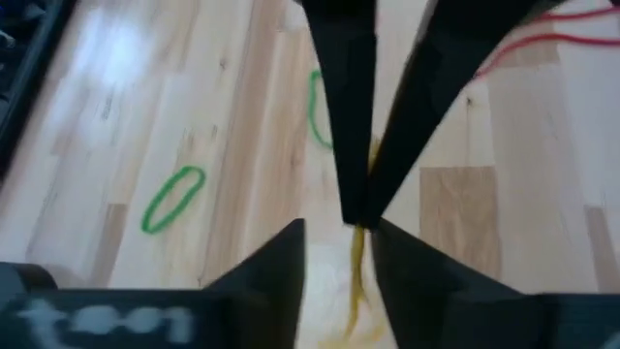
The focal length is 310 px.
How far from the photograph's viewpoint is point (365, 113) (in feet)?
0.25

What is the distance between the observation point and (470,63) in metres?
0.07

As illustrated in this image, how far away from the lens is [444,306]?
0.06 metres

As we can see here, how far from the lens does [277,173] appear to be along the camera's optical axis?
25.7 centimetres

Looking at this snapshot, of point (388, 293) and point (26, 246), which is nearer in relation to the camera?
point (388, 293)

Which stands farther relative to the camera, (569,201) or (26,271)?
(26,271)

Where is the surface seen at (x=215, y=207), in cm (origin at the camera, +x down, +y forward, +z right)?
(2.6, 26.7, -8.2)

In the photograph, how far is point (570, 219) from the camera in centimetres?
17.9

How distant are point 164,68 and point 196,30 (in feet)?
0.18

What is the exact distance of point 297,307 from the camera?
0.286 feet

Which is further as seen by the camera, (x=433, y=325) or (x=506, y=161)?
(x=506, y=161)

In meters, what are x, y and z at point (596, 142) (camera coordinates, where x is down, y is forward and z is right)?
(-0.021, 0.187, 0.171)

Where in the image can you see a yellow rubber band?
(357, 267)

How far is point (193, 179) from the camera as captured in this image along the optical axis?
28.5 centimetres

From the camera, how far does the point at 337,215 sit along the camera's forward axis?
228 millimetres

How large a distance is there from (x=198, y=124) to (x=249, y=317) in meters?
0.29

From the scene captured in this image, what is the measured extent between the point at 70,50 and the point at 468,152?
52.6 cm

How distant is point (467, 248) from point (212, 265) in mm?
186
